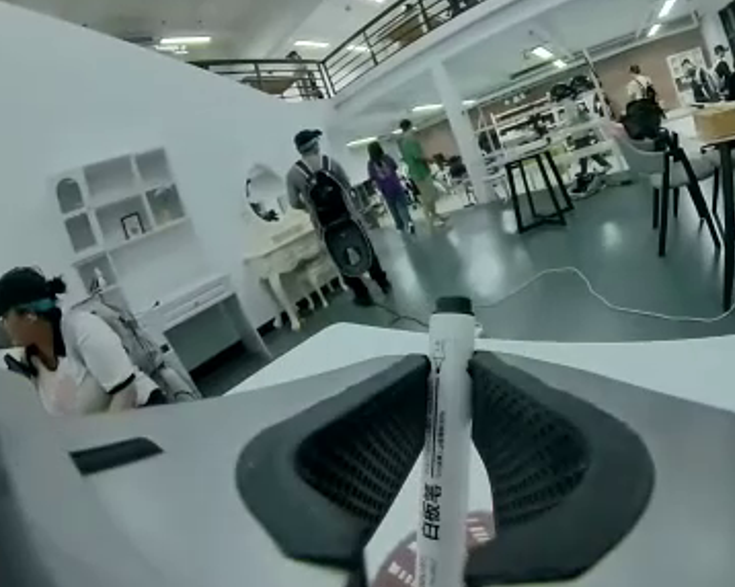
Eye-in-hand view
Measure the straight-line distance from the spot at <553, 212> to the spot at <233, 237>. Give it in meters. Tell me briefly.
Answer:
About 3.19 meters.
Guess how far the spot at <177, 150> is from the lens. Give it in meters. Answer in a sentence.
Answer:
It's roughly 2.49 meters from the lens.
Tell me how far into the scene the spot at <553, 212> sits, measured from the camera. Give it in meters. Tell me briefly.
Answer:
2.75 meters, roughly.
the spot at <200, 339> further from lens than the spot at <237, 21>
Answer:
No
